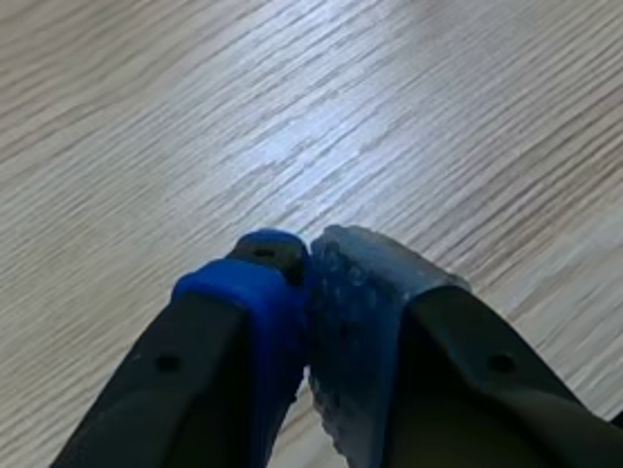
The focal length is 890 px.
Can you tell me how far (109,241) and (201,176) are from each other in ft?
0.085

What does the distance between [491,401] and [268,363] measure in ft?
0.123

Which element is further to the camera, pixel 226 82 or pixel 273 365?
pixel 226 82

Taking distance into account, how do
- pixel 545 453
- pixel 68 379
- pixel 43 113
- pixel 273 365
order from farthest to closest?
pixel 43 113
pixel 68 379
pixel 273 365
pixel 545 453

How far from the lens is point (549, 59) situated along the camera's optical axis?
0.701ft

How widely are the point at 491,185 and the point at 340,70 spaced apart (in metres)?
0.045

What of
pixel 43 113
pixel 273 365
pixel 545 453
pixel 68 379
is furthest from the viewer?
pixel 43 113

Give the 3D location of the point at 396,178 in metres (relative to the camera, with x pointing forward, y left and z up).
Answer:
(0.201, -0.019, 0.012)

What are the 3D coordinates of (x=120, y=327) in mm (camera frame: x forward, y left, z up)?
(187, 41, -20)

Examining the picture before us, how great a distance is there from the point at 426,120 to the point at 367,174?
0.065ft

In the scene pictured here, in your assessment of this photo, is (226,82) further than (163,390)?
Yes

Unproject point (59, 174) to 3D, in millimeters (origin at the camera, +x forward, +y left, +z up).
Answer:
(203, 59, 14)

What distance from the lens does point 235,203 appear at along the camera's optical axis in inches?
7.85

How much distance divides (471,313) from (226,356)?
0.099 feet

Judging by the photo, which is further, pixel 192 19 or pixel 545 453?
pixel 192 19

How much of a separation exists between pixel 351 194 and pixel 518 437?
0.114 metres

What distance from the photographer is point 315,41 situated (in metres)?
0.217

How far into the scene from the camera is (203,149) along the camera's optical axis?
8.08 inches

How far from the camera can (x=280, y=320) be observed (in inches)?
4.89

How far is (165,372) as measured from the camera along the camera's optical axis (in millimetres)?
100

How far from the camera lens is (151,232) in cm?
19.7

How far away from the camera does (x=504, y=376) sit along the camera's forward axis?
0.099 metres

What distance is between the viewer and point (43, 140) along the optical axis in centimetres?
20.7
